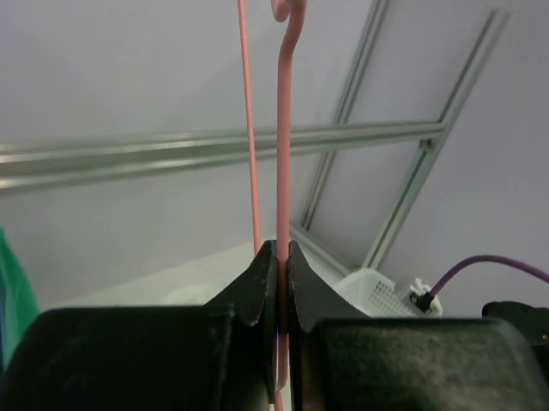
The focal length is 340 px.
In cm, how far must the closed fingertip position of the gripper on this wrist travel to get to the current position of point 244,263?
83.7

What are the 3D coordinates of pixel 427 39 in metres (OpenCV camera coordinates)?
(0.348, -0.389, 0.775)

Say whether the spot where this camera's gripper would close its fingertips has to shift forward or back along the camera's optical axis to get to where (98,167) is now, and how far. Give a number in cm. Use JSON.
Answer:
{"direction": "forward", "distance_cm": 14.3}

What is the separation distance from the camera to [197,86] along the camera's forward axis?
0.65 metres

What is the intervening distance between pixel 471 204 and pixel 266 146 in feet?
1.93

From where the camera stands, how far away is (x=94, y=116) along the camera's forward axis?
0.55 metres

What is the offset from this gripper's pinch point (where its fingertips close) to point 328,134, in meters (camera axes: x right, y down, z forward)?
(0.071, -0.125, 0.342)

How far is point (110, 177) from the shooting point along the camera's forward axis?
0.30 metres

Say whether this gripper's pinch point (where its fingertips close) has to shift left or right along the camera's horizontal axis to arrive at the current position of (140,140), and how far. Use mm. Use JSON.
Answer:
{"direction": "left", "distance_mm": 132}

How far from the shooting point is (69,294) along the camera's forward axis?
0.71 m

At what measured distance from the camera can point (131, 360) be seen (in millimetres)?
31

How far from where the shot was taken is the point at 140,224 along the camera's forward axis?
74.3cm

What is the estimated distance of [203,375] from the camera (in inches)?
1.21

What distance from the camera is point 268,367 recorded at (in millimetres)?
61

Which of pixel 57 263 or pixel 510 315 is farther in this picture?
pixel 57 263

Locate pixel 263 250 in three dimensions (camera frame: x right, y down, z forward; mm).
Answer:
(-6, 17, 130)

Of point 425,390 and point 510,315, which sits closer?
point 425,390

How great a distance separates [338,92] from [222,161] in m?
0.66

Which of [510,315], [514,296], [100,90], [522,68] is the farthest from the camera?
[514,296]

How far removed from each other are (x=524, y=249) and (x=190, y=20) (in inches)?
31.89

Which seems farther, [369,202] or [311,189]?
[311,189]

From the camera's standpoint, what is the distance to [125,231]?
728mm

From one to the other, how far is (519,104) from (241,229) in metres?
0.73

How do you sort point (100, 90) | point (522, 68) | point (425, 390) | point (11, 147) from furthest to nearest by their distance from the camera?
point (522, 68)
point (100, 90)
point (11, 147)
point (425, 390)

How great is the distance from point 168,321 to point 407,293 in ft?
1.28

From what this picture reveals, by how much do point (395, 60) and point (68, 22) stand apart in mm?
708

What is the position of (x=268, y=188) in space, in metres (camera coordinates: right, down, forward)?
(-0.031, -0.050, 0.969)
